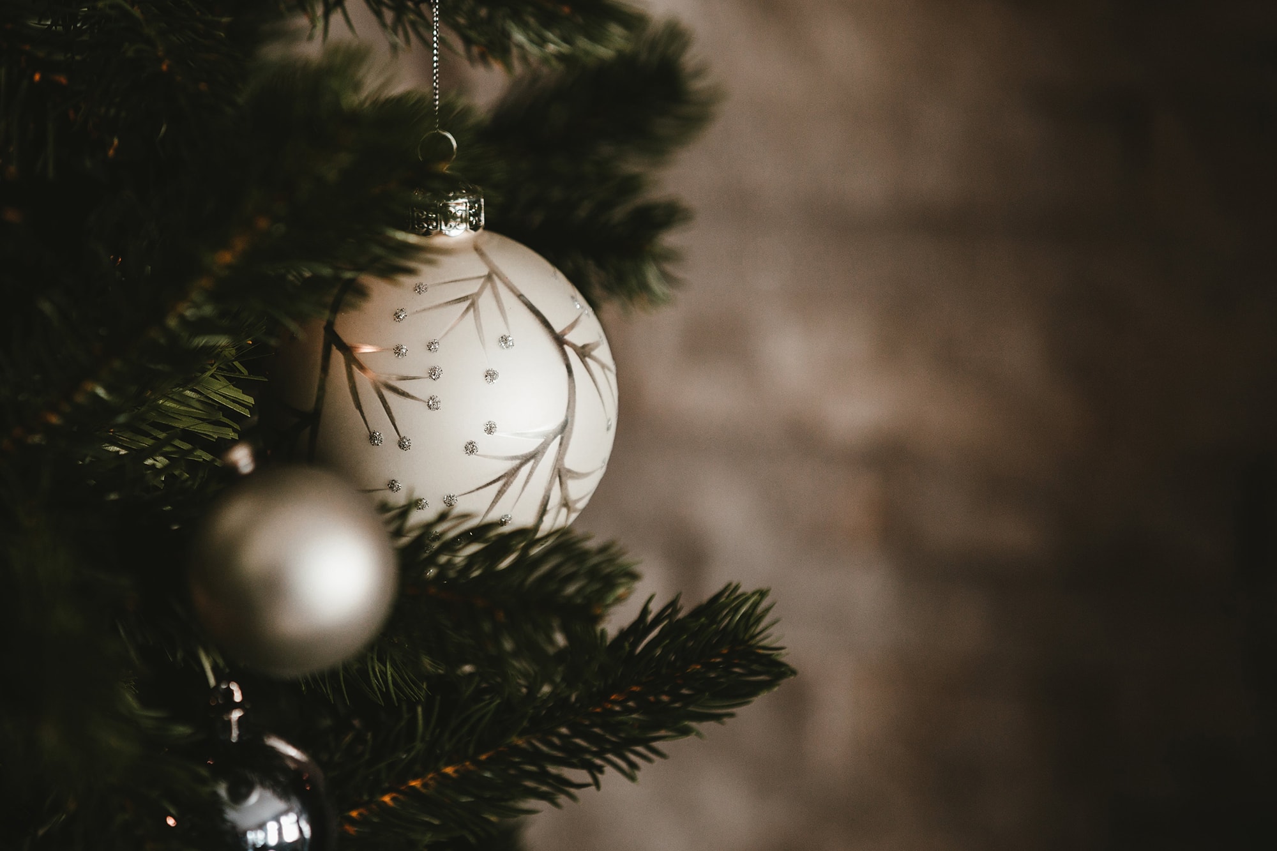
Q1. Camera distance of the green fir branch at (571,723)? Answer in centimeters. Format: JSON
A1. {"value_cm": 29.8}

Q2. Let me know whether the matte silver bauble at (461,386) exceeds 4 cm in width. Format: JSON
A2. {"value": true}

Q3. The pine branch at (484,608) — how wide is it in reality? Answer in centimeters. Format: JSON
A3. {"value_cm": 4.0}

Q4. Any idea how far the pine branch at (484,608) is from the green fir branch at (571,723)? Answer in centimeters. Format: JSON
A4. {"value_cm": 5.6}

